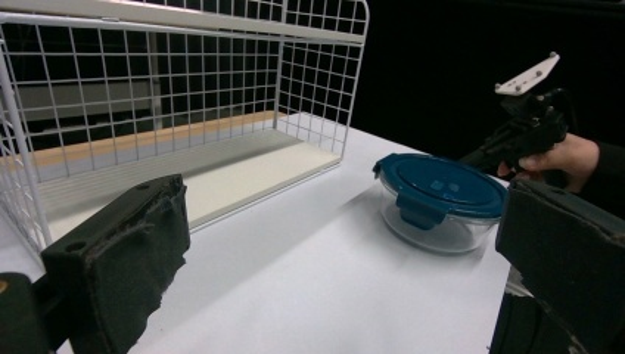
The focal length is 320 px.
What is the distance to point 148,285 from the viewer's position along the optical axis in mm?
72

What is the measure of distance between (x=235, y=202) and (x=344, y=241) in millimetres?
129

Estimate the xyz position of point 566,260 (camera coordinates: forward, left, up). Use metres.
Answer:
(0.068, -0.055, -0.018)

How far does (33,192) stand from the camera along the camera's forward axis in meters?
0.21

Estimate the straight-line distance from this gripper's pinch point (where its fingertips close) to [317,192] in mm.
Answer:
322

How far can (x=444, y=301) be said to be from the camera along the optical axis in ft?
0.94

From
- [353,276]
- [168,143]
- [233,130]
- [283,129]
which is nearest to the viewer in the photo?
[353,276]

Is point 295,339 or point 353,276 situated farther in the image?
point 353,276

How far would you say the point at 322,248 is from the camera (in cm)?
32.9

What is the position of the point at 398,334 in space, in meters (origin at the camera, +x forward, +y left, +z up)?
(0.247, -0.067, -0.122)

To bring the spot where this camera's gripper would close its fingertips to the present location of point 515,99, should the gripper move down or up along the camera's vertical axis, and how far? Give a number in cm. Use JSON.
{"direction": "up", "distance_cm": 10.4}

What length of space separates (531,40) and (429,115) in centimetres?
30.6

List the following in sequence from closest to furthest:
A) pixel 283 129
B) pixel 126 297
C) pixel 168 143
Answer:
pixel 126 297 < pixel 168 143 < pixel 283 129

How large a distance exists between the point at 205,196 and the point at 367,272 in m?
0.20

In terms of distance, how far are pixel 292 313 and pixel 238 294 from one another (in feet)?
0.16

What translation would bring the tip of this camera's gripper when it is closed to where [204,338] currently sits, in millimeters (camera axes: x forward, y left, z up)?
(108, 85, -105)

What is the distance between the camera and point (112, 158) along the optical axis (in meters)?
0.42

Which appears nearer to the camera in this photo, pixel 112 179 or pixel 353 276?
pixel 353 276

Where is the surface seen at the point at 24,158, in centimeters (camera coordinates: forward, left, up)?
(20.8, 18.9, 1.2)

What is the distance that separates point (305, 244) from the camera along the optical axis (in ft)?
1.09

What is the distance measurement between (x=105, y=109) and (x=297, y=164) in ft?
0.93

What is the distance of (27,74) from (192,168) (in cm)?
22.1

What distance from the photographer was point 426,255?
342mm

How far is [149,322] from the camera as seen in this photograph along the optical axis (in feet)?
0.74

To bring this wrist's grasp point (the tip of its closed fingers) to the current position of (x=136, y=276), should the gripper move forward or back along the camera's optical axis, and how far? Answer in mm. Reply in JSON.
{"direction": "back", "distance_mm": 46}

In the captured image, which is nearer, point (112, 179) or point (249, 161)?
point (112, 179)

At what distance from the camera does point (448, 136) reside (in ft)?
3.11
